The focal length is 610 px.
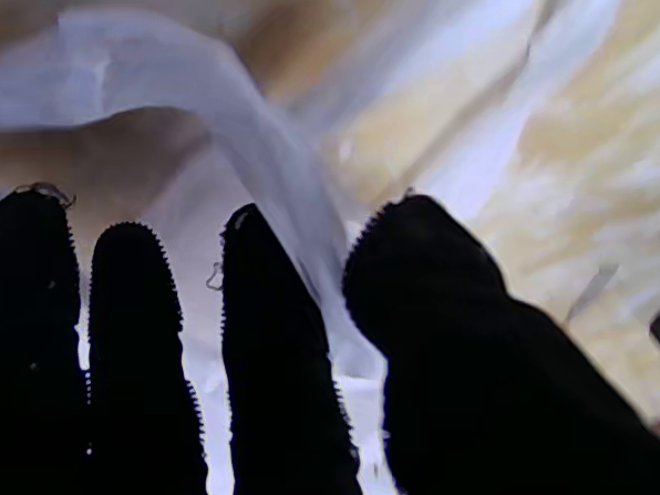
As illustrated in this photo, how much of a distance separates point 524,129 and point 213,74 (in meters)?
0.094

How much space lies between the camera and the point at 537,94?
0.163 m

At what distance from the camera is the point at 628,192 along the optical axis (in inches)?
8.59

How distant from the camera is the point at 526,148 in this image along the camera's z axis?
18.1 cm

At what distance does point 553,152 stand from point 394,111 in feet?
0.191

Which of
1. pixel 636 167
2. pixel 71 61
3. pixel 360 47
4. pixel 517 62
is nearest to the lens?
pixel 71 61

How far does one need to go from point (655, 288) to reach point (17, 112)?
0.273 metres

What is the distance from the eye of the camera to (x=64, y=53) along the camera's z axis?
10.2 cm

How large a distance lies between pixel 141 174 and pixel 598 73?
114 mm

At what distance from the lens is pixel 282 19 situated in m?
0.118

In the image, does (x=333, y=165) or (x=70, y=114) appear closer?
(x=70, y=114)

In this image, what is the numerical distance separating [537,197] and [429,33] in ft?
0.282

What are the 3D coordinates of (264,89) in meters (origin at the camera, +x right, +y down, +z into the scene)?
(-0.015, -0.034, 0.130)

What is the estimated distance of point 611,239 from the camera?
0.244 m

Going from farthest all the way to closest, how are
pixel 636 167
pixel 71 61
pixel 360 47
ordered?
1. pixel 636 167
2. pixel 360 47
3. pixel 71 61

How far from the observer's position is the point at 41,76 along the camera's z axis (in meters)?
0.101

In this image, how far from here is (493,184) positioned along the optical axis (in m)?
0.189

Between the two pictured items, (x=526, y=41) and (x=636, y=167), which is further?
(x=636, y=167)

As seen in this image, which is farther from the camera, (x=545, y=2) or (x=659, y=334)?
(x=659, y=334)

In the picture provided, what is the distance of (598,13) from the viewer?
0.485 feet

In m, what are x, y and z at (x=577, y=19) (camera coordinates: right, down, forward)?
(0.052, -0.050, 0.147)

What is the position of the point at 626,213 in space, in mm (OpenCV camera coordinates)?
(96, -12, 231)

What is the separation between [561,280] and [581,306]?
3.4 cm
